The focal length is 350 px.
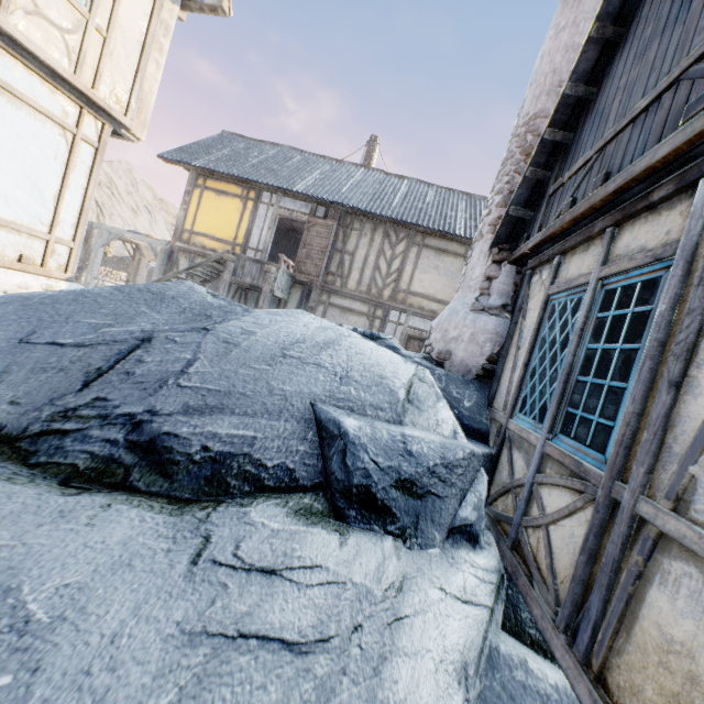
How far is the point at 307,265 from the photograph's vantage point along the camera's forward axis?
12.8 meters

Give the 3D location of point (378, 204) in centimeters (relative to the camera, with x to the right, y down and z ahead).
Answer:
(99, -545, 1296)

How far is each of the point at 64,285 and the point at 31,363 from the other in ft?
15.1

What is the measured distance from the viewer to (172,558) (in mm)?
1778

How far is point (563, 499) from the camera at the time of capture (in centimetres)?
245

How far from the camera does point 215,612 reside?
5.14 feet

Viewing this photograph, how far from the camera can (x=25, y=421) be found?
2314mm

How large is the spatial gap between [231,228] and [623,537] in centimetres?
1419

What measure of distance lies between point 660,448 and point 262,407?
8.36ft

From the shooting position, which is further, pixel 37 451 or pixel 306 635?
pixel 37 451

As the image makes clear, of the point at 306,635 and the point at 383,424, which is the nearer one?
the point at 306,635

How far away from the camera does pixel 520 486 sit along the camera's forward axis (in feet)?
10.2

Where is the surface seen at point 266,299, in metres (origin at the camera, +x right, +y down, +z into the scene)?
(-2.74, -1.68, 11.32)

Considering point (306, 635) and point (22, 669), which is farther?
point (306, 635)

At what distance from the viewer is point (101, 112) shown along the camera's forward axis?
607 centimetres

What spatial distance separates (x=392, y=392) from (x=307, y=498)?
1.41 m

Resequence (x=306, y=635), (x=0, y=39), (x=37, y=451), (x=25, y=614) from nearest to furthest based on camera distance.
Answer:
(x=25, y=614)
(x=306, y=635)
(x=37, y=451)
(x=0, y=39)

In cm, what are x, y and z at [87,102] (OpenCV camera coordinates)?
(-437, -411, 581)

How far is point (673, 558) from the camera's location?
1561mm

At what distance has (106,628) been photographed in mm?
1362

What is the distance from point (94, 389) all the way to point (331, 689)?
2436 mm

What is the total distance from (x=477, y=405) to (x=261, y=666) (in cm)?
366

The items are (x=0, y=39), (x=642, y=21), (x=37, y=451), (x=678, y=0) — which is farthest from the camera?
(x=0, y=39)
